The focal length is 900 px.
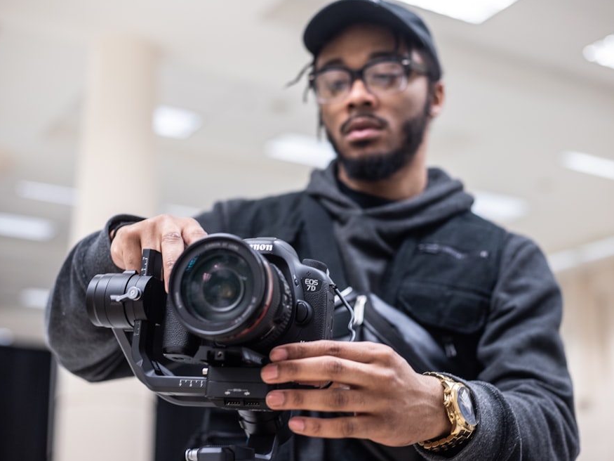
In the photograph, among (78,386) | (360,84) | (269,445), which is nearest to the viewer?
(269,445)

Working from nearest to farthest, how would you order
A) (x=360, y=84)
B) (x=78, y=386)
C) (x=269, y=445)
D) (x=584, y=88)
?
(x=269, y=445), (x=360, y=84), (x=78, y=386), (x=584, y=88)

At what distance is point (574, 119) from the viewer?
6.28 meters

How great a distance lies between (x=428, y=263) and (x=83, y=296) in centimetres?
58

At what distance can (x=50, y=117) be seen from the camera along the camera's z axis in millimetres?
6539

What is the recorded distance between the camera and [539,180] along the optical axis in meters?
7.56

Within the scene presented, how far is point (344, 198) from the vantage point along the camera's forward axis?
1.63 meters

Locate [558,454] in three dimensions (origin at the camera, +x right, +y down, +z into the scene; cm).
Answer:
(37, 33, 133)

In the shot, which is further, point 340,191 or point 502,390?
point 340,191

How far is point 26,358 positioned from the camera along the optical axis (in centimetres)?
1228

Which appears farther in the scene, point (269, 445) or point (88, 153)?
point (88, 153)

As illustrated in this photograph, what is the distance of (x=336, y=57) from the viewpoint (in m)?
1.75

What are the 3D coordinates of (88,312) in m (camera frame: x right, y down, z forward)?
(-0.27, 0.10, 1.11)

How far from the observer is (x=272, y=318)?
3.14ft

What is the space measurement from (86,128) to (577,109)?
10.8ft

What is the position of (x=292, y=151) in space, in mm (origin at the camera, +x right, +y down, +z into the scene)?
(-117, -630, 7164)

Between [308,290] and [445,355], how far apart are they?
45 cm

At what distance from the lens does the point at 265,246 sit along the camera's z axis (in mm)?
1049

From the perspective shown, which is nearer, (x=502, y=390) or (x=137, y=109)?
(x=502, y=390)

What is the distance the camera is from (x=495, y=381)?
4.56 ft

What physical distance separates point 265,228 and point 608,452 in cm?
892

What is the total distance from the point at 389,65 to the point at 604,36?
4022mm

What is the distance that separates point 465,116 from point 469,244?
16.2 ft
